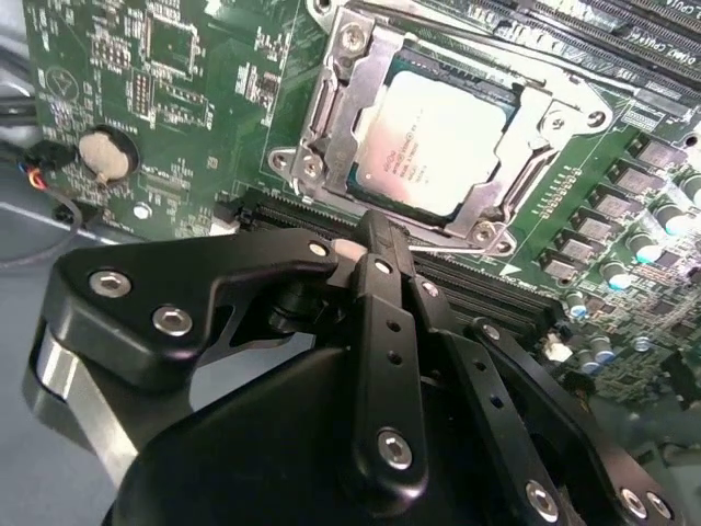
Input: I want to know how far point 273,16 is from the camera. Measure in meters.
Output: 0.136 m
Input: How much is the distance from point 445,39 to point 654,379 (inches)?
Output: 7.5 in
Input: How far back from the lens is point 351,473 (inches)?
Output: 2.4 in
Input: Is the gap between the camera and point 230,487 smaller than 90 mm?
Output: yep
